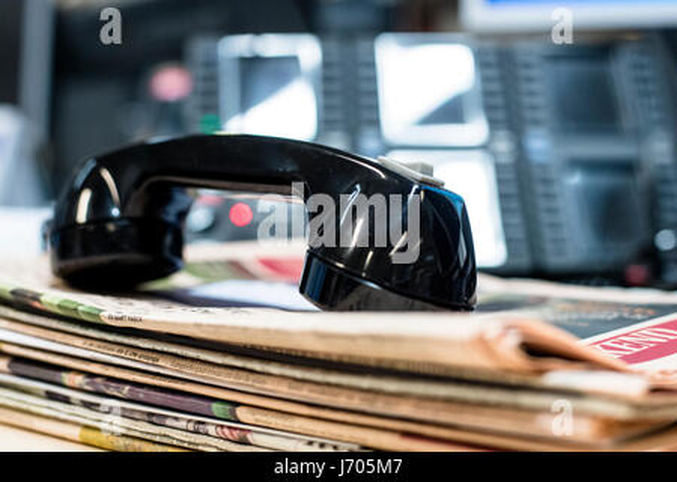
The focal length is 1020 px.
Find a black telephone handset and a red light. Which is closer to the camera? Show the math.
Black telephone handset: pixel (334, 276), depth ≈ 44.6 cm
Red light: pixel (170, 83), depth ≈ 132.8 cm
Depths: 44.6 < 132.8
Closer to the camera: black telephone handset
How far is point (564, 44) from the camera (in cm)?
81.4
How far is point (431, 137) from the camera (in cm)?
77.5
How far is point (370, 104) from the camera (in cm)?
79.5
